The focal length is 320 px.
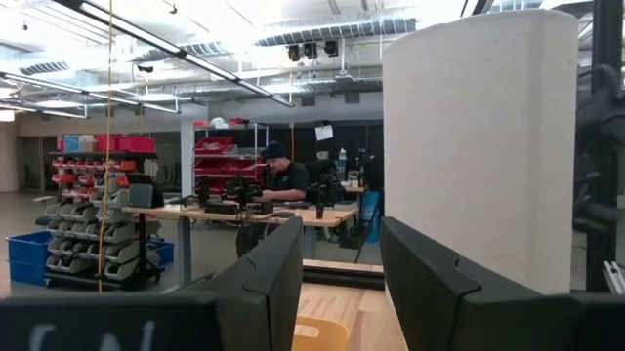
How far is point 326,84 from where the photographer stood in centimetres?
502.2

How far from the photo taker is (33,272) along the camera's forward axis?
3.071 m

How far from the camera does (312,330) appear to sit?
1.467 feet

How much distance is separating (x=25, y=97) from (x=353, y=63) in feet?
16.948

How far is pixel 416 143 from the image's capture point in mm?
268

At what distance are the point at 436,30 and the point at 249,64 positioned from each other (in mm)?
4790

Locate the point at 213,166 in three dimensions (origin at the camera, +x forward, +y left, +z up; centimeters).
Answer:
(478.9, 154.4, 18.4)

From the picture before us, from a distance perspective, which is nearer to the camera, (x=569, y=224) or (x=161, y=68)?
(x=569, y=224)

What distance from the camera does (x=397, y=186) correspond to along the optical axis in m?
0.288

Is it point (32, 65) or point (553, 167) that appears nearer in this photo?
point (553, 167)

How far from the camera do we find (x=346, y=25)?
3.495 m

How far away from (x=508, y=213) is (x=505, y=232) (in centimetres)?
1.5

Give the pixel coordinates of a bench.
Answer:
(283, 216)

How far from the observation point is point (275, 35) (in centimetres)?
368.7

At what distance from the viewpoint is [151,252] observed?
10.392 ft

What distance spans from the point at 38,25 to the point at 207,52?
1934 millimetres

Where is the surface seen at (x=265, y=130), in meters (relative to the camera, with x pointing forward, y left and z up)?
(5.290, 0.837, 0.807)

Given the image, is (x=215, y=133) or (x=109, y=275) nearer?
(x=109, y=275)
